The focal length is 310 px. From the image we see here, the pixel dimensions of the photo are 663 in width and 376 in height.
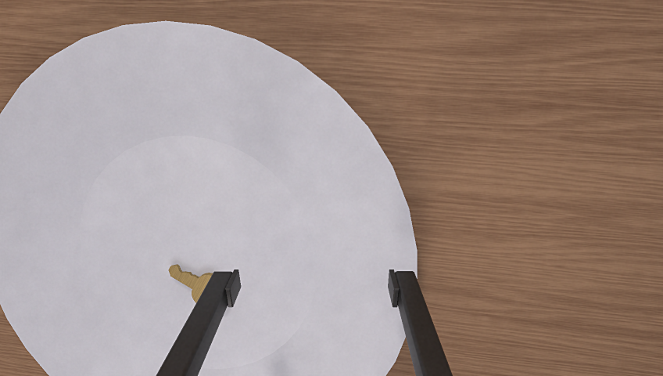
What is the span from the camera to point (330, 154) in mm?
162

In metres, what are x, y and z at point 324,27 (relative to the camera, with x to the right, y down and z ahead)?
(-0.004, -0.082, 0.161)

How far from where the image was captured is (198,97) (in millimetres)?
165

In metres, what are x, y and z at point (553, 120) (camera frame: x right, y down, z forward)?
(0.111, -0.034, 0.158)

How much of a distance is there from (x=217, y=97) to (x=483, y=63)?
5.34 inches

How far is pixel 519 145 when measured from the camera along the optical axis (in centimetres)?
16.2

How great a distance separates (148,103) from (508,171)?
19.5 cm

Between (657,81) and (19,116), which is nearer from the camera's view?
(657,81)

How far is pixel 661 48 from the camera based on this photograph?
0.147 meters

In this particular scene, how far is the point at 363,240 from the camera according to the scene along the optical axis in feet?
0.558

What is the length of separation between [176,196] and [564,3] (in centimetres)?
22.3

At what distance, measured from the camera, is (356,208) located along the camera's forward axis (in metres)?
0.167

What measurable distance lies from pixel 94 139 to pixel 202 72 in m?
0.078

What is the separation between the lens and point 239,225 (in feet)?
0.605

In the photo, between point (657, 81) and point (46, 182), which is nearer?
point (657, 81)

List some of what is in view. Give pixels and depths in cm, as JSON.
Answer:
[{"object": "plate", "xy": [200, 197], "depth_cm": 18.3}]

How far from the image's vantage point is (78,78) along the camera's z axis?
0.547ft
